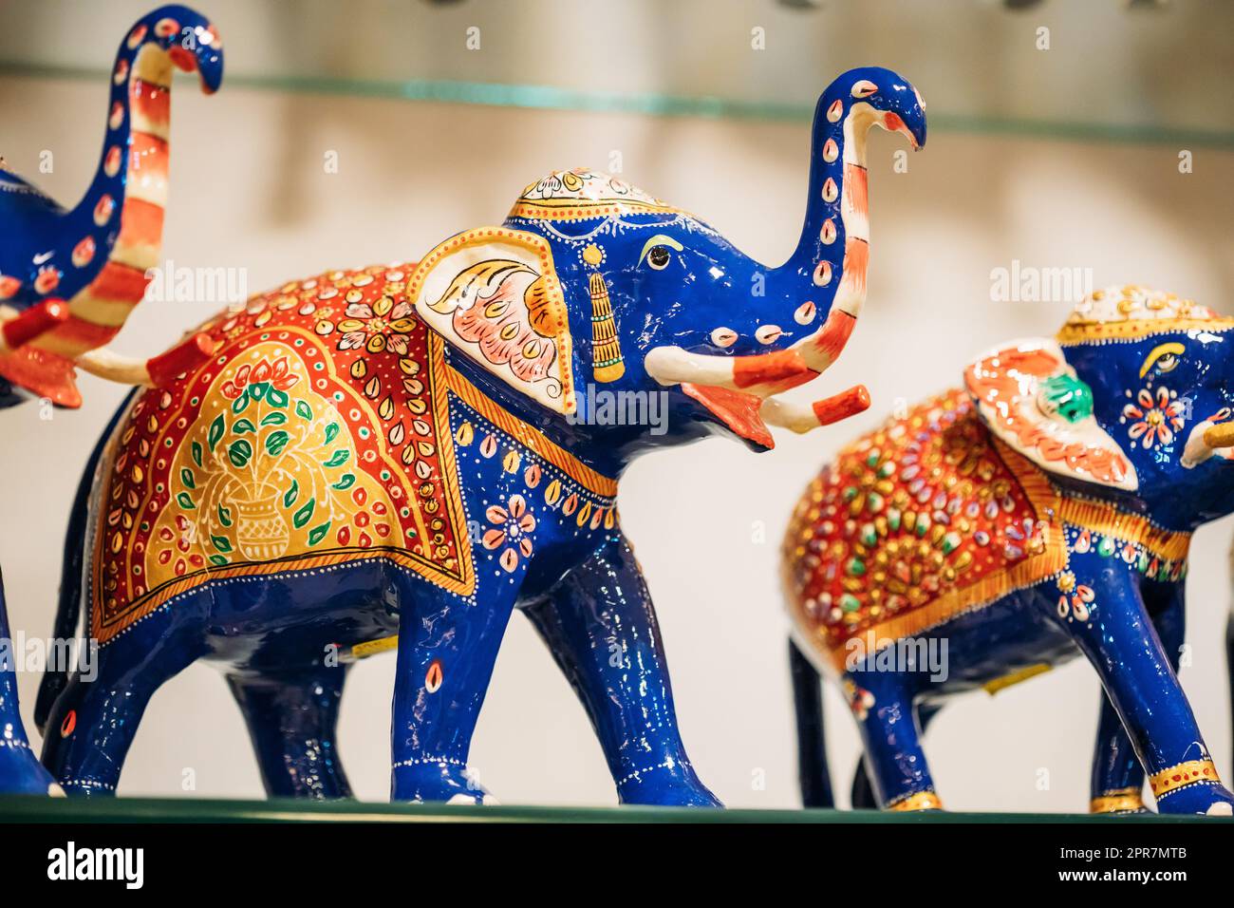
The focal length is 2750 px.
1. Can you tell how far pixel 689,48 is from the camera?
The camera is 758 mm from pixel 689,48.
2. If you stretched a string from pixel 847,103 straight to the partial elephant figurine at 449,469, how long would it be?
I get 108 mm.
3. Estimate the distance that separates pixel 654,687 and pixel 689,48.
About 253 mm.
